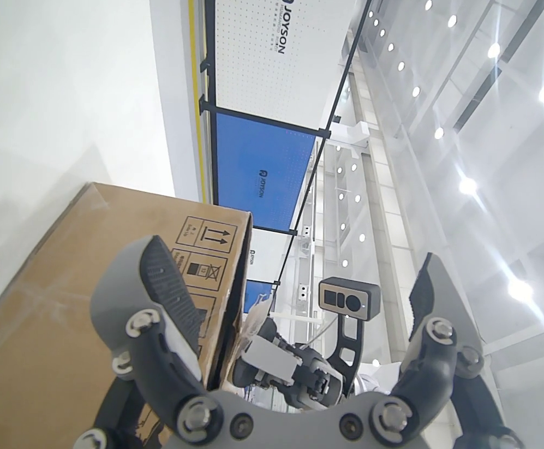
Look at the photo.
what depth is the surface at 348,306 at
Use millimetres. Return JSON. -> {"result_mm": 269}
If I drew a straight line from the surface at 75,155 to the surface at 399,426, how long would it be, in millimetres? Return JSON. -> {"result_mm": 303}
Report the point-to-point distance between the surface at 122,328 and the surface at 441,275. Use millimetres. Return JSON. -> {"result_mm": 110}
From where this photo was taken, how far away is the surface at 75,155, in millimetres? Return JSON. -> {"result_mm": 248}
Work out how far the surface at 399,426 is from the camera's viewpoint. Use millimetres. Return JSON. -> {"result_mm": 50}
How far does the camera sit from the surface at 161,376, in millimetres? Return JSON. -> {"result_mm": 67}
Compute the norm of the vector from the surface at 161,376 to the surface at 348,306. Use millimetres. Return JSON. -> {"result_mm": 236}
